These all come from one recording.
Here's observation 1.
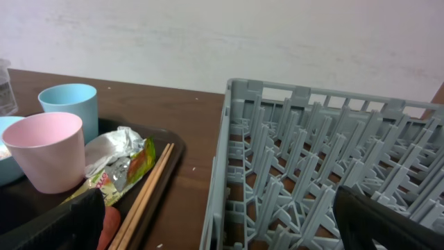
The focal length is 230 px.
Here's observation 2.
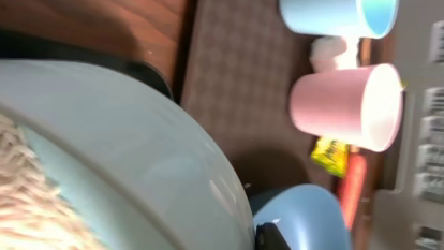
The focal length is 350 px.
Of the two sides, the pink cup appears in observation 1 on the left.
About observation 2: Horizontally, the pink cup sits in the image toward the right.
